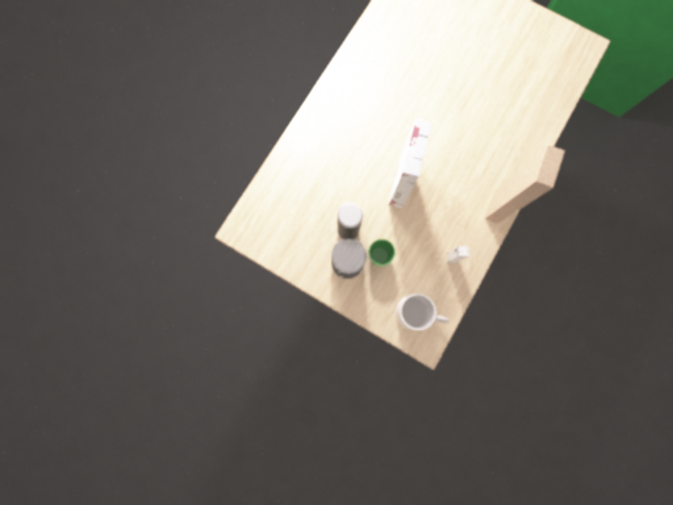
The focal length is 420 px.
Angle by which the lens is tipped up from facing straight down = 10 degrees
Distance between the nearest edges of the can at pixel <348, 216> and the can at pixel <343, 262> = 16 mm
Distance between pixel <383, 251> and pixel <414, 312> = 155 mm
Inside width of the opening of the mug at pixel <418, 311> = 69 mm
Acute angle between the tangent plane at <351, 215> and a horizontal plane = 0 degrees
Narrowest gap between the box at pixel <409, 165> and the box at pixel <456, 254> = 149 mm
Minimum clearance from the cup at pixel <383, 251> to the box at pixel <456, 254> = 126 mm
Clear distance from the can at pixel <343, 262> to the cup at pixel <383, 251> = 10 mm
